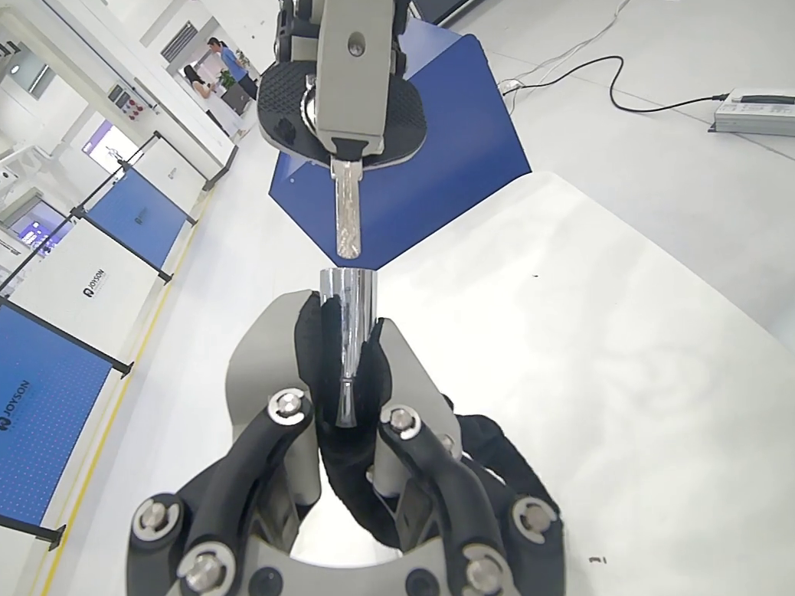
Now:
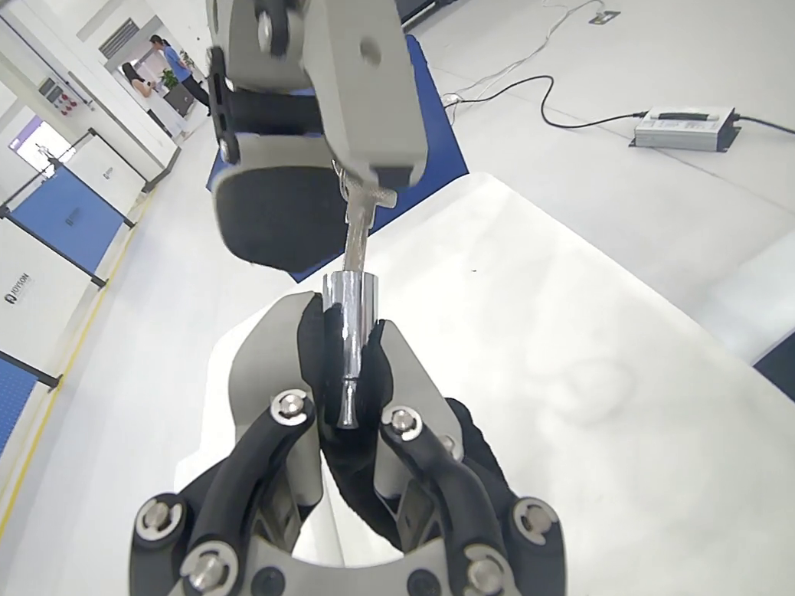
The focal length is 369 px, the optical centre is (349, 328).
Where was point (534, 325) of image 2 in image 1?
[599, 332]
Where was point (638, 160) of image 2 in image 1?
[717, 147]
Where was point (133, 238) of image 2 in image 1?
[195, 235]
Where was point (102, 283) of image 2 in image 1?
[168, 278]
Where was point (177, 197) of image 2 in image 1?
[235, 194]
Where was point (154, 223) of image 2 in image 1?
[214, 220]
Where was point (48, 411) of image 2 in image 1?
[121, 396]
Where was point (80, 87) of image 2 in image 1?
[145, 92]
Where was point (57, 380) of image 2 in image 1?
[129, 367]
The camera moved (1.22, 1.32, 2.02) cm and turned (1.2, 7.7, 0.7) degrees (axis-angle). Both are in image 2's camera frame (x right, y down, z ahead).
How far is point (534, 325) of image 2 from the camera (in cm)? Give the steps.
In image 1: (599, 332)
Lens distortion: small
With the camera's turn undone = (599, 332) rotated by (-1.2, -7.7, -0.7) degrees = (532, 337)
Disparity in y = 337 - 325 = 12 px
Pixels from centre = 337 - 328 = 9 px
Depth = (focal length * move down - pixels from centre * move ahead) / disparity = (369 * 1.32 - 9 * 2.02) / 12 = (487.08 - 18.18) / 12 = 468.9 / 12 = 39.1 cm
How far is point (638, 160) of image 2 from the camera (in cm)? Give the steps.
In image 1: (717, 147)
Lens distortion: too large to triangulate
Depth: about 118.4 cm
